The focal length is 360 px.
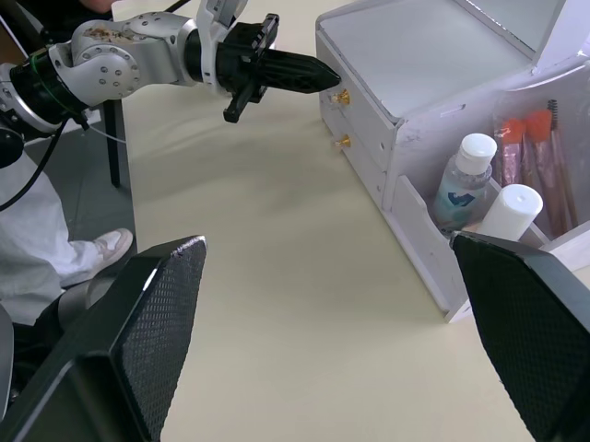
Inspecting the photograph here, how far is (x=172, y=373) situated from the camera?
7.6cm

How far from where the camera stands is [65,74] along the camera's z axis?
328 mm

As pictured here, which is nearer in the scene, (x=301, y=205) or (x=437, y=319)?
(x=437, y=319)

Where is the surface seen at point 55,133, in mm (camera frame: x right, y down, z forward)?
(-253, -88, 377)

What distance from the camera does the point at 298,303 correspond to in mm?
320

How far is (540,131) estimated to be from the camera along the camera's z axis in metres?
0.309

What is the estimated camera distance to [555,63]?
0.287 meters

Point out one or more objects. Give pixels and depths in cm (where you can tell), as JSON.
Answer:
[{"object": "clear bottle", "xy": [458, 185]}, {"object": "beige bottle", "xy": [510, 213], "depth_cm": 22.3}]

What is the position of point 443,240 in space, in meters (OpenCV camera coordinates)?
(0.109, 0.017, 0.266)

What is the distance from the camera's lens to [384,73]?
0.304 meters

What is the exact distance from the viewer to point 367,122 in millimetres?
314

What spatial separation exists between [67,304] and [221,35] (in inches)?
13.37

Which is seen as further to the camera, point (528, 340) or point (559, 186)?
point (559, 186)

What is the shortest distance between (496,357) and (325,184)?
31.8 cm

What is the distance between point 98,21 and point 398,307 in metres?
0.384

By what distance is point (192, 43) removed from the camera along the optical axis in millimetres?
333

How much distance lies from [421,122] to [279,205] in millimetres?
165

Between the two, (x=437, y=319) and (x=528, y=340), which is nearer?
(x=528, y=340)
